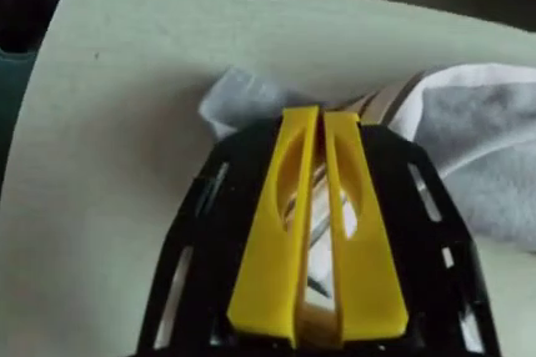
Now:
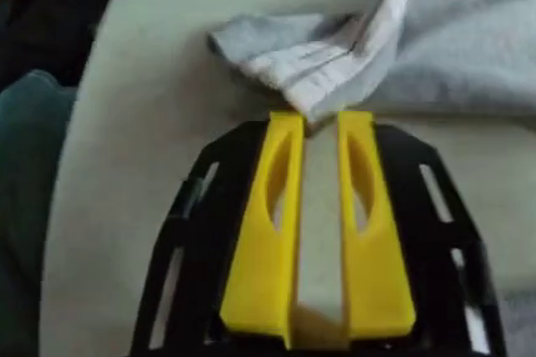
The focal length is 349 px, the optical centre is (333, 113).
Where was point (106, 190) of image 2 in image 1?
[53, 254]
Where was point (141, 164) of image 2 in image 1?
[93, 231]
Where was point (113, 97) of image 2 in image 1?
[56, 134]
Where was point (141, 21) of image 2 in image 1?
[96, 30]
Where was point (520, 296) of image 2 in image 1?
out of view
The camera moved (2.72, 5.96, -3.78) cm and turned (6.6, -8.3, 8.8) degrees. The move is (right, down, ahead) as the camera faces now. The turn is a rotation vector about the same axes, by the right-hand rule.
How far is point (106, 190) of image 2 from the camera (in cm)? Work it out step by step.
Same point in image 1: (53, 254)
Lens distortion: too large to triangulate
Depth ≈ 17.7 cm
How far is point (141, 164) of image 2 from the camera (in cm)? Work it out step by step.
Same point in image 1: (93, 231)
Lens distortion: too large to triangulate
Depth ≈ 18.4 cm
